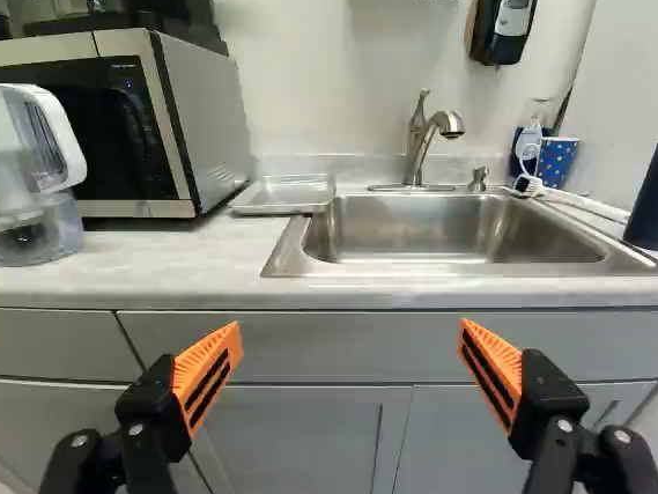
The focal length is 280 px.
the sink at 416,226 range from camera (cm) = 80
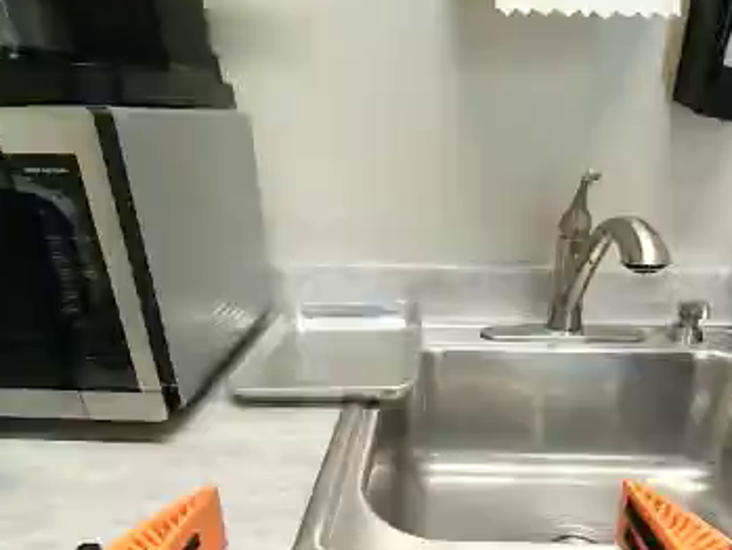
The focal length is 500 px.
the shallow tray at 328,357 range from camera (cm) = 73
